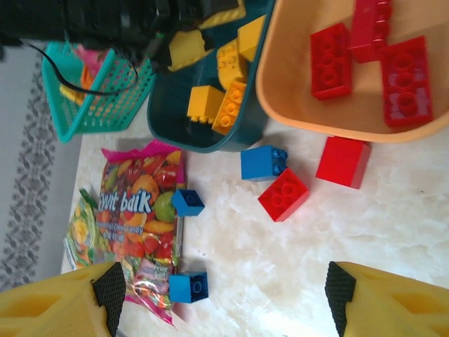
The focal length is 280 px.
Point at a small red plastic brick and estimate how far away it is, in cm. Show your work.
Position in the image: (287, 193)
Endpoints: (268, 212), (300, 180)
Span in the image = sqrt((300 - 268)^2 + (212 - 180)^2) = 45 px
Actual span ≈ 4.6 cm
Distance from the camera = focal length * actual span / span in the image = 280 * 4.6 / 45 = 28.6 cm
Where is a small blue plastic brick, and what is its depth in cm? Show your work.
Position in the image: (264, 163)
Endpoints: (240, 163), (285, 163)
Span in the image = 285 - 240 = 45 px
Actual span ≈ 4.8 cm
Distance from the camera = focal length * actual span / span in the image = 280 * 4.8 / 45 = 29.9 cm
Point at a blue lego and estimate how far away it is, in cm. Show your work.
Position in the image: (186, 200)
Endpoints: (172, 203), (202, 203)
Span in the image = 202 - 172 = 30 px
Actual span ≈ 4.0 cm
Distance from the camera = focal length * actual span / span in the image = 280 * 4.0 / 30 = 37.3 cm
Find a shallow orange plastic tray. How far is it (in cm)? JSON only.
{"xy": [353, 116], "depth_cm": 25.8}
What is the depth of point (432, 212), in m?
0.216
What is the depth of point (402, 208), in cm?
22.9
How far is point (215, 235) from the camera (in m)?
0.354
